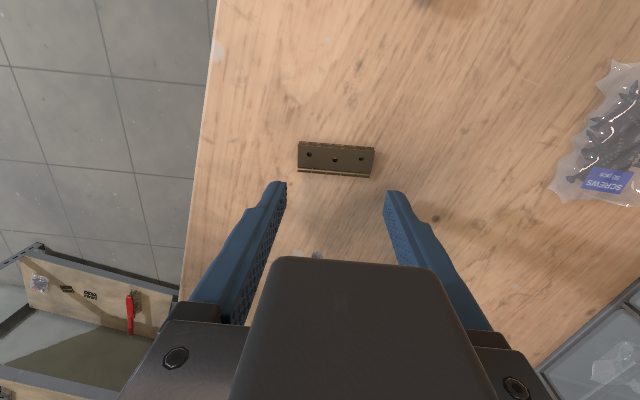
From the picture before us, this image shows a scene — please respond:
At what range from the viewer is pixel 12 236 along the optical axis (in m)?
1.414

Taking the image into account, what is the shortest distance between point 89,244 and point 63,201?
0.254 meters

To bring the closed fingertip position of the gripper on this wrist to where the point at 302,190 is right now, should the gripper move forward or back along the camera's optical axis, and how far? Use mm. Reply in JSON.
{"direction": "forward", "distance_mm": 80}

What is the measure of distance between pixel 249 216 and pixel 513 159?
0.739ft

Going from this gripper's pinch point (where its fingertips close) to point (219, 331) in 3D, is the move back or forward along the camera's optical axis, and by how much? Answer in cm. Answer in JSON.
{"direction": "back", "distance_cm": 10.9}

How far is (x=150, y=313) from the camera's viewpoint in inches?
58.07

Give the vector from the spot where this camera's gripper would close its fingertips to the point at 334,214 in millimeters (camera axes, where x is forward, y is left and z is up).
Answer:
(89, -4, -15)

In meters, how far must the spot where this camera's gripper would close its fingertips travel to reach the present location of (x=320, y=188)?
0.079

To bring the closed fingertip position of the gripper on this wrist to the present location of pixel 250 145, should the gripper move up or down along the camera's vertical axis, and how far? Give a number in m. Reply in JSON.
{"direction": "up", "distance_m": 0.046}

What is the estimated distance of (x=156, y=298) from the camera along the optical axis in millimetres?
1422

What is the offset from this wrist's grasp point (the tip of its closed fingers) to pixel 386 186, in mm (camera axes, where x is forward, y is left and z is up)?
(74, -51, 11)

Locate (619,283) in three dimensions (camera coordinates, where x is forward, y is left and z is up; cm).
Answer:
(27.7, -31.0, -8.6)

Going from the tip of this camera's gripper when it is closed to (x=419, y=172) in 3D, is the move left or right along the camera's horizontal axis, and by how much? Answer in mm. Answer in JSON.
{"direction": "right", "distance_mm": 78}

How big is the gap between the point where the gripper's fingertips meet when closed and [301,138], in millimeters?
82

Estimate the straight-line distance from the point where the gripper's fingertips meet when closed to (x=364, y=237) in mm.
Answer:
112

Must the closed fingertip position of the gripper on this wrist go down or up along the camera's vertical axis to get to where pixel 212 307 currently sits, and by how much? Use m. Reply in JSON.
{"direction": "down", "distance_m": 0.031}

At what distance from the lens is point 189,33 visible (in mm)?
965

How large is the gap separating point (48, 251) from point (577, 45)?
2.111m

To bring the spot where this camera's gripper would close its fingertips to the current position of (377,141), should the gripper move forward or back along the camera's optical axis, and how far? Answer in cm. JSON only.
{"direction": "forward", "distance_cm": 5.7}

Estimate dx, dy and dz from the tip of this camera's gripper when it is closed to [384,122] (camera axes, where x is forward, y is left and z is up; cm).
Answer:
(5.0, -4.3, 6.2)
